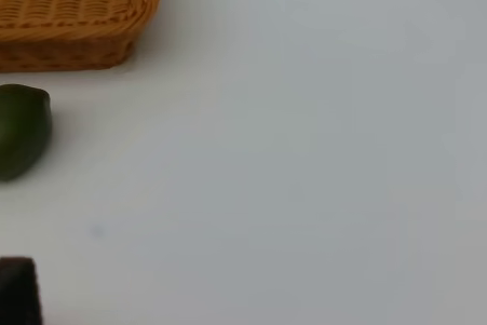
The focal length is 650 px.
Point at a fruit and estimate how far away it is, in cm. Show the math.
Location: (2, 131)
Opposite edges: (2, 85), (2, 180)
Span in the image = 180 - 85 = 95 px
True span ≈ 6.9 cm
Distance from the camera = focal length * true span / span in the image = 650 * 6.9 / 95 = 47.2 cm
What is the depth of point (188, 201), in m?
0.46
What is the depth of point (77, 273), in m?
0.42
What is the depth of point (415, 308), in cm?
39.6
